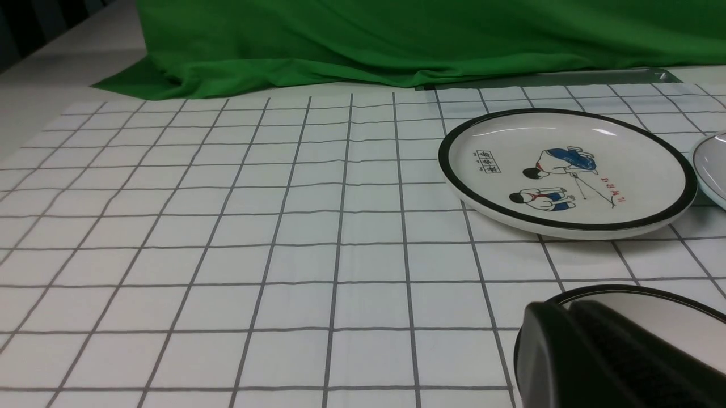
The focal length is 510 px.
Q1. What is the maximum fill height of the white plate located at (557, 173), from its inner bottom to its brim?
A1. around 18 millimetres

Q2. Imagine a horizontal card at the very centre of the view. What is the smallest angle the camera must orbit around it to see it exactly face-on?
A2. around 55°

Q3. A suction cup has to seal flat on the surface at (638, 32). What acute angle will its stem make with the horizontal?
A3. around 31°

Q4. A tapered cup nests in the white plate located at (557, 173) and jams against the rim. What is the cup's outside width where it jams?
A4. around 177 millimetres

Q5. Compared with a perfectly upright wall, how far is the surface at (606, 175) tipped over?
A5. around 89°

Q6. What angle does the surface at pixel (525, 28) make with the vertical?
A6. around 1°

